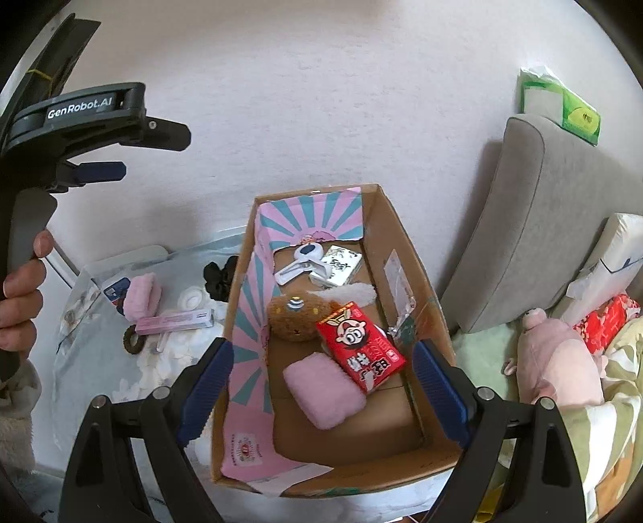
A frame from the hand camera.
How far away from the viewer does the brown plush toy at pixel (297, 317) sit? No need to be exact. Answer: It's roughly 26 centimeters from the lens.
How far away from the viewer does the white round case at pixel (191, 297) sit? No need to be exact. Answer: It's roughly 34 centimeters from the lens.
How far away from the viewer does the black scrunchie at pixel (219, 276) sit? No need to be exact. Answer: It's roughly 32 centimeters from the lens.
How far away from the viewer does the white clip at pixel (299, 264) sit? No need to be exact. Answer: It's roughly 33 centimeters from the lens.
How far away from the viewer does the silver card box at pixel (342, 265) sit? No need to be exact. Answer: It's roughly 32 centimeters from the lens.
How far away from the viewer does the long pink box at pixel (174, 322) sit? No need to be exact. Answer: It's roughly 30 centimeters from the lens.
